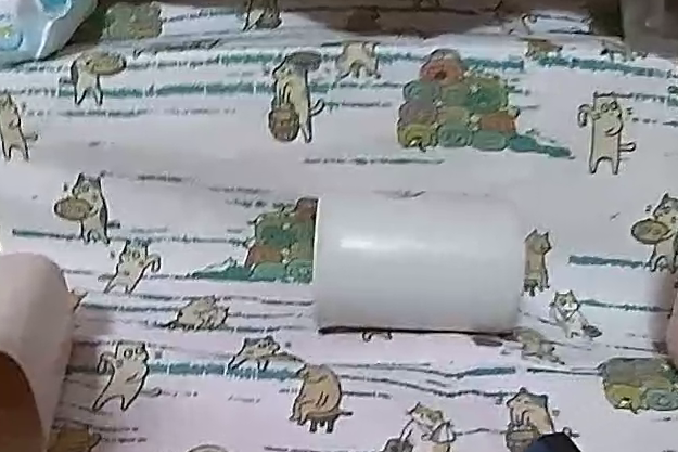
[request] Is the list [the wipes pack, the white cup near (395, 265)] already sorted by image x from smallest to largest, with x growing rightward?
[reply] yes
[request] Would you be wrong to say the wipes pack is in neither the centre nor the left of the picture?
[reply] yes
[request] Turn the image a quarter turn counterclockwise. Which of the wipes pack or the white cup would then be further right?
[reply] the white cup
